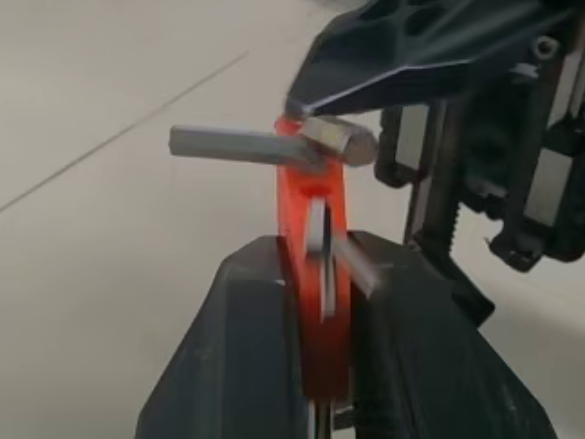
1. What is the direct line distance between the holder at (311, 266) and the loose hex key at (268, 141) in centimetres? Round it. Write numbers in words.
Two centimetres.
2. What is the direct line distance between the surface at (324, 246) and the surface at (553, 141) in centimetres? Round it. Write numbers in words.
Eleven centimetres.
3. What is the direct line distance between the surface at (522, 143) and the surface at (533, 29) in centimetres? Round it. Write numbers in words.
Three centimetres.
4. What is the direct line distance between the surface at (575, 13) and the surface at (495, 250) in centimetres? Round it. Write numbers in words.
Six centimetres.
